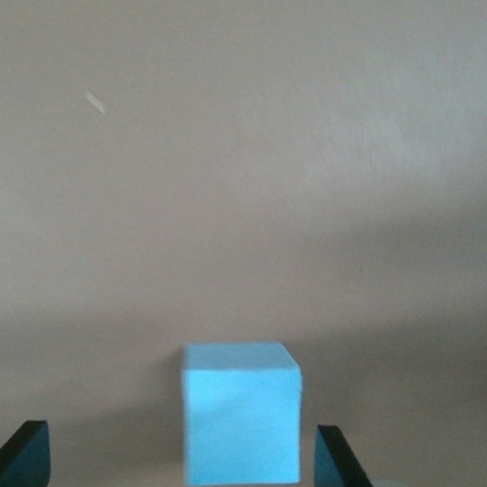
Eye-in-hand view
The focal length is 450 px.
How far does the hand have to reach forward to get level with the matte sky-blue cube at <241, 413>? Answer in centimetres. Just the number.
6.3
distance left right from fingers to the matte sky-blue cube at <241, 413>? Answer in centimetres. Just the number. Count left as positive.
-2.6
